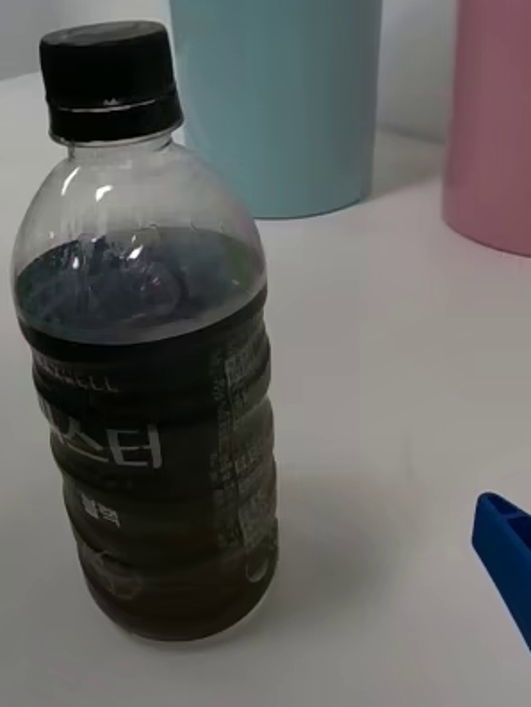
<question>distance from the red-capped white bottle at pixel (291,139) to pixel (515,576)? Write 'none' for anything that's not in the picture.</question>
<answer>none</answer>
<question>How far off is pixel (122,535) from whoever took this picture?</question>
<answer>~198 mm</answer>
<question>Can the camera see the bottle right now? (Y/N)</question>
<answer>Y</answer>
